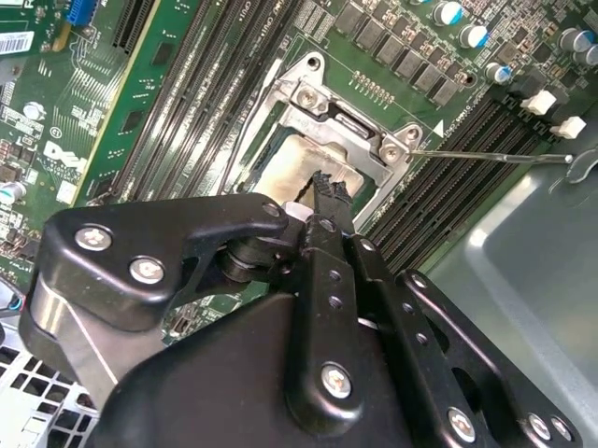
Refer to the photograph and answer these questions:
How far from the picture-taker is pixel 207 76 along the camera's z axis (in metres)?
0.155

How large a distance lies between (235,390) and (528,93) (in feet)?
0.511

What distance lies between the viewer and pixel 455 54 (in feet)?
0.510

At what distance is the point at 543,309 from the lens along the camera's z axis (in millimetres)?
150

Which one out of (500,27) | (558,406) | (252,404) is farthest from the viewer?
(500,27)

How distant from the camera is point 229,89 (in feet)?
0.520

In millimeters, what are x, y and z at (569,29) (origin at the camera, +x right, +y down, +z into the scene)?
(112, -80, 151)

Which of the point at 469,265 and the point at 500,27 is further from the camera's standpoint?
the point at 469,265

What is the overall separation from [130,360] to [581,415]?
141mm

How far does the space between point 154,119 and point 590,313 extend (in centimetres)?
19.0

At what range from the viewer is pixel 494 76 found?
0.505 ft

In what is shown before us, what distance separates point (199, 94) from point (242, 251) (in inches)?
3.36

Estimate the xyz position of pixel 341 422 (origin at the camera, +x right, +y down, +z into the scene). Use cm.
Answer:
(0.7, 3.1, 5.7)

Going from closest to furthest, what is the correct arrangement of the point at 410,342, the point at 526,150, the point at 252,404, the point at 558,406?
1. the point at 252,404
2. the point at 410,342
3. the point at 558,406
4. the point at 526,150

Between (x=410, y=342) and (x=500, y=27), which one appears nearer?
(x=410, y=342)

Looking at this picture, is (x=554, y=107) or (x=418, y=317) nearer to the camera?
(x=418, y=317)

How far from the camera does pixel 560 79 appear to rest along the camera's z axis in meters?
0.162

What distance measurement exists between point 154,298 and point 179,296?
27 mm

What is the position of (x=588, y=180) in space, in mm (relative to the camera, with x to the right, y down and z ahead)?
(127, -18, 159)

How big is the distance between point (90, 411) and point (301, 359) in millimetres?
244

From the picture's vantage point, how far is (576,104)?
0.551 ft

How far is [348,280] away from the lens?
0.309 ft

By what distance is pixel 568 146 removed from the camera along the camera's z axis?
6.72 inches
